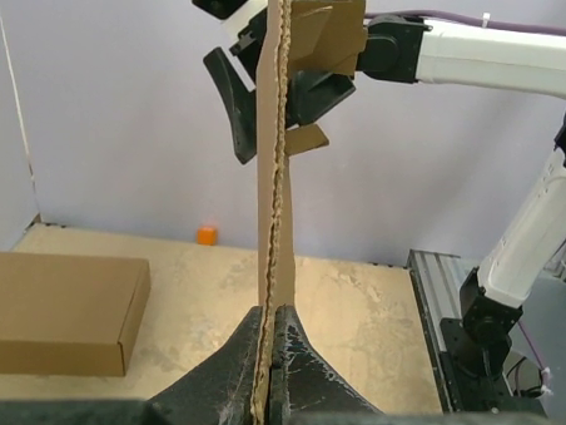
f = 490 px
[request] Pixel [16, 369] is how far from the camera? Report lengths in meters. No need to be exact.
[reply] 0.62 meters.
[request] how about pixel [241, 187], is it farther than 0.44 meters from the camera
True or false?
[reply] True.
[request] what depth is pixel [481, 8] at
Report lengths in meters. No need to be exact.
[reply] 0.73 meters.
